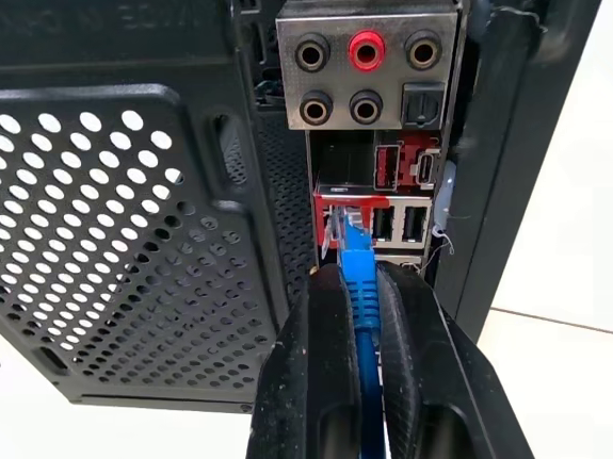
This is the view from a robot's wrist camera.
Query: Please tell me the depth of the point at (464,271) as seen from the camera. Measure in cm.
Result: 13.2
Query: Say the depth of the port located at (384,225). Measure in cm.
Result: 12.9
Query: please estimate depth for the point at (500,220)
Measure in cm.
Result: 11.8
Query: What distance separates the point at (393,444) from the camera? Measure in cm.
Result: 6.8
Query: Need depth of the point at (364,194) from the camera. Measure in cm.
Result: 12.1
